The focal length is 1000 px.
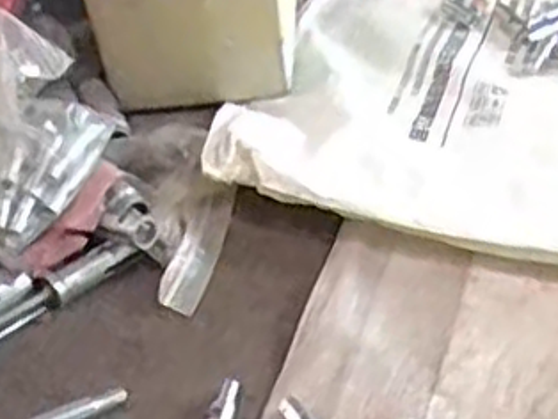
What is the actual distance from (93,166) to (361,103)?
0.19 meters

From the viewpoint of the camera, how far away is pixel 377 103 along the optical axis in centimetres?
67.0

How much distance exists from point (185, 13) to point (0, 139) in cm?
16.8

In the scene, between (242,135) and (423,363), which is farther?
(242,135)

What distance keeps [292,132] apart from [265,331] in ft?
0.51

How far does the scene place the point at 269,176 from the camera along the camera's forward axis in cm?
57.5

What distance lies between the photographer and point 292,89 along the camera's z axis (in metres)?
0.69

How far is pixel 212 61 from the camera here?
68.9 centimetres

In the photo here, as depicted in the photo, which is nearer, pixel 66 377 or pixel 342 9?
pixel 66 377

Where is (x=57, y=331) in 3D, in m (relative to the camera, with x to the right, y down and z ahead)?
(-0.119, 0.065, 0.531)

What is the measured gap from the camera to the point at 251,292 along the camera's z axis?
21.59 inches

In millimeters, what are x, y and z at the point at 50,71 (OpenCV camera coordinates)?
(-138, -83, 604)

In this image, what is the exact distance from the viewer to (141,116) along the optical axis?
695 mm

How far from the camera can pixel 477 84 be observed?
67.8 cm

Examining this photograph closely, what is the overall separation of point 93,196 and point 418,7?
36.8 centimetres

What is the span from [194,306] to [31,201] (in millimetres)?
108

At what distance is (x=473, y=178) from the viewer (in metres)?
0.59

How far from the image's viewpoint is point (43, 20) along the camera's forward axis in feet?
2.29

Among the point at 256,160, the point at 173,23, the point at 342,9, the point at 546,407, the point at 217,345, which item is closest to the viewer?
the point at 546,407

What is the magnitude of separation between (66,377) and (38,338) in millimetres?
37

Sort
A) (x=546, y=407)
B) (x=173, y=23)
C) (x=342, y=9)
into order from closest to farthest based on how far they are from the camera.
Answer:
(x=546, y=407) → (x=173, y=23) → (x=342, y=9)

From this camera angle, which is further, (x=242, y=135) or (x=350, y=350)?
(x=242, y=135)

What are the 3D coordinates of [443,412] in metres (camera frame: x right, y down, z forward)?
(0.077, 0.095, 0.463)
